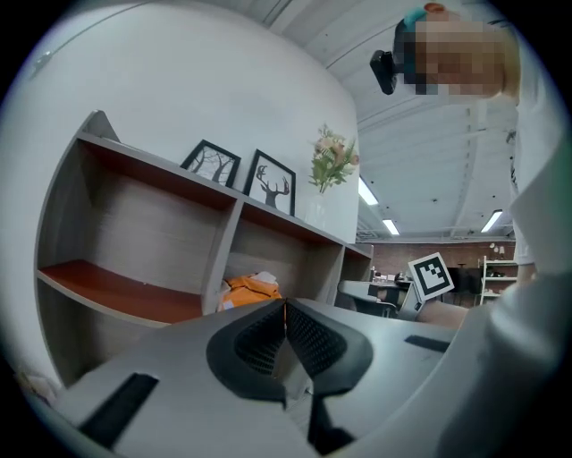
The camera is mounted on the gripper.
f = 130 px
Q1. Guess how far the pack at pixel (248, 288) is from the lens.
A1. Roughly 25.3 cm from the viewpoint.

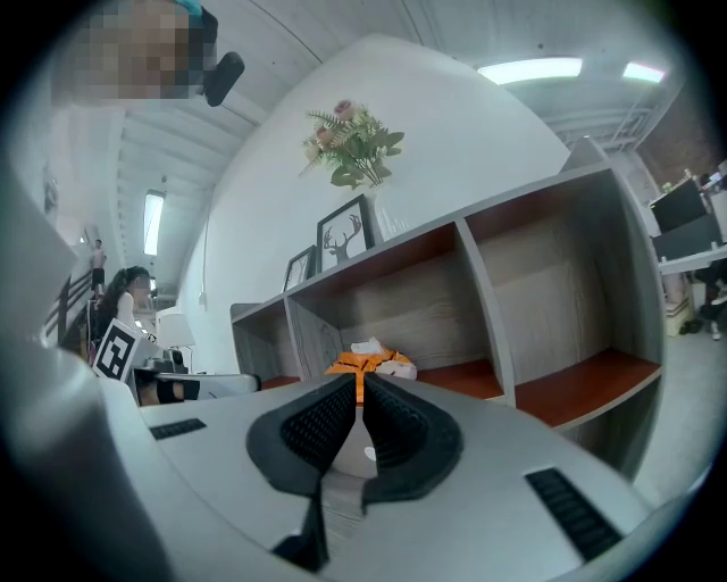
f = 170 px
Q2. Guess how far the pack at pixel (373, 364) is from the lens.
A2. Roughly 24.9 cm from the viewpoint.

